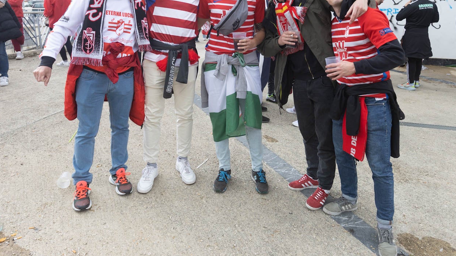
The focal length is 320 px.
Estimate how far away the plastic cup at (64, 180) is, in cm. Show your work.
Opposite edges: (64, 171), (64, 188)
Actual size ≈ 14.5 cm
Size in pixels = 188 - 171 = 17 px
Distance = focal length · actual size / size in pixels = 320 · 14.5 / 17 = 272.9 cm
